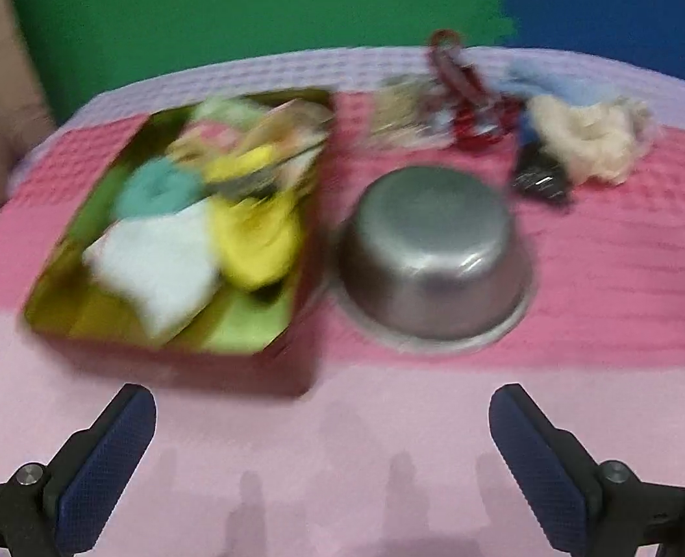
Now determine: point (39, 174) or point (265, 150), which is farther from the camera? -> point (39, 174)
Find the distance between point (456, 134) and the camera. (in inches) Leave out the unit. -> 11.3
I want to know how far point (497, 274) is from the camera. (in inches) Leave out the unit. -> 7.5
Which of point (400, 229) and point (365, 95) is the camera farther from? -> point (365, 95)
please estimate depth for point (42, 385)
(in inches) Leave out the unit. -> 8.2
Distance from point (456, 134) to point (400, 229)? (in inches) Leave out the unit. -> 5.3
